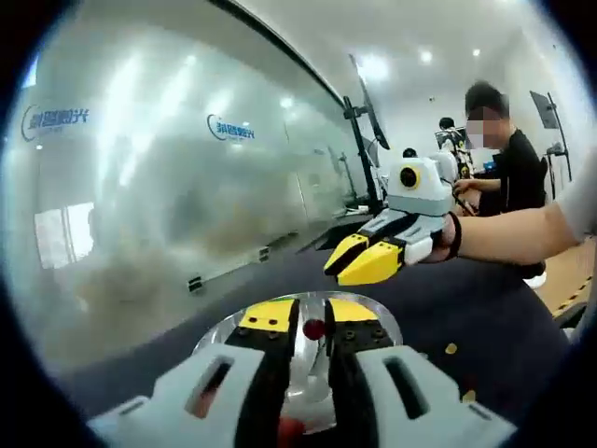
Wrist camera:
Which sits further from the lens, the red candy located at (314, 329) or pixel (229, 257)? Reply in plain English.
Between pixel (229, 257) and the red candy located at (314, 329), the one lying at greater depth is pixel (229, 257).
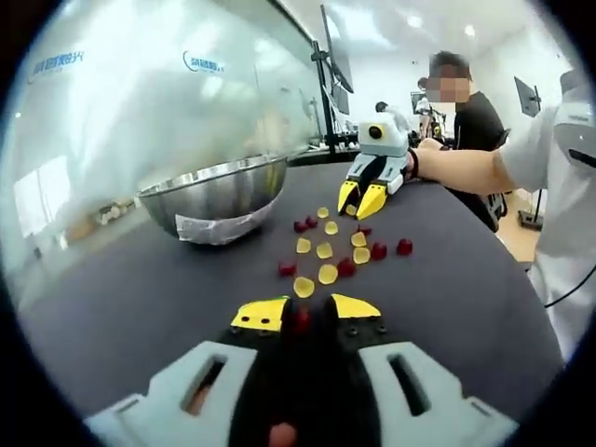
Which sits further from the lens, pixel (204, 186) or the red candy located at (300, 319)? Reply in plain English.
Between the red candy located at (300, 319) and pixel (204, 186), the one lying at greater depth is pixel (204, 186).
